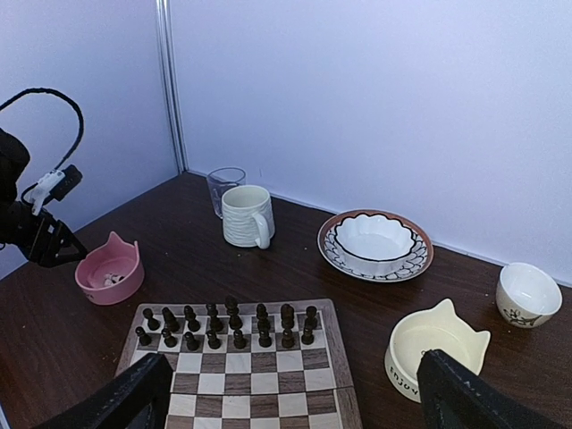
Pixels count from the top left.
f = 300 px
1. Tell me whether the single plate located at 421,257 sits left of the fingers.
no
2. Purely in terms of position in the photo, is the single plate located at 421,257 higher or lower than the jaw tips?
In the photo, the single plate located at 421,257 appears higher than the jaw tips.
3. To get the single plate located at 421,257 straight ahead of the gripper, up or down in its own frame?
The gripper should go down.
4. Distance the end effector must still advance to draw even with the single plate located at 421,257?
Roughly 0.339 metres ahead of the tips.
